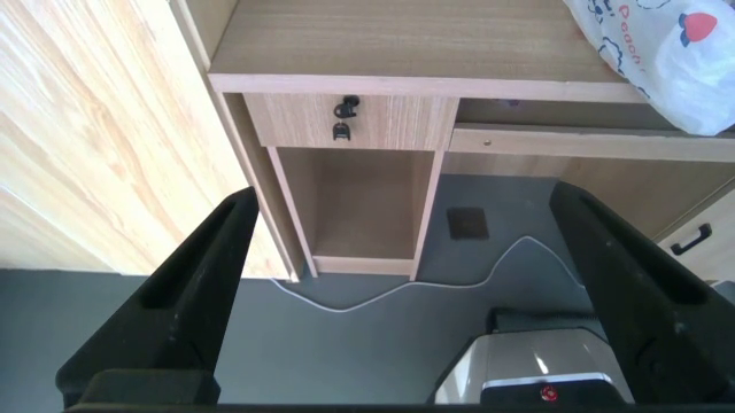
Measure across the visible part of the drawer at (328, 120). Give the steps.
Physical size ≈ 29.0 cm
Endpoints: (252, 119), (453, 124)
Size in pixels = sqrt((453 - 252)^2 + (124 - 119)^2) = 201 px
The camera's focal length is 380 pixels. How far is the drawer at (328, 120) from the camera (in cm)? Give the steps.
Distance from the camera = focal length * physical size / size in pixels = 380 * 29.0 / 201 = 54.8 cm
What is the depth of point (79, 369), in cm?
7.1
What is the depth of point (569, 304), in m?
1.04
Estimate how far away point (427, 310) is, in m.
1.03
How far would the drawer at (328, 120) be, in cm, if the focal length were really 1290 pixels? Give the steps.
Distance from the camera = focal length * physical size / size in pixels = 1290 * 29.0 / 201 = 186.1 cm
